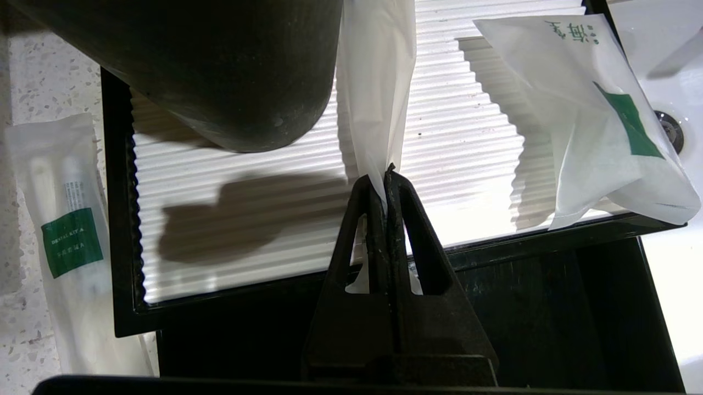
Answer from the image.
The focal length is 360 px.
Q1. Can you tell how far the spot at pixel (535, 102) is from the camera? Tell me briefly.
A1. 130 millimetres from the camera.

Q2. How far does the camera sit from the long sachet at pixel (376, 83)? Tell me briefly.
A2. Depth: 127 millimetres.

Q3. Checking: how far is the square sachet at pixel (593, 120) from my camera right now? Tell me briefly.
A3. Close to 112 millimetres.

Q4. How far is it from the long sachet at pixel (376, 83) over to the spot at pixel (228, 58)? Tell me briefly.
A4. Estimated: 68 millimetres.

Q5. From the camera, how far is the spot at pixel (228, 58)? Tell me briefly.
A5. Its depth is about 69 millimetres.

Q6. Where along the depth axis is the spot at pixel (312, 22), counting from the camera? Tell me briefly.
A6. Its depth is about 75 millimetres.

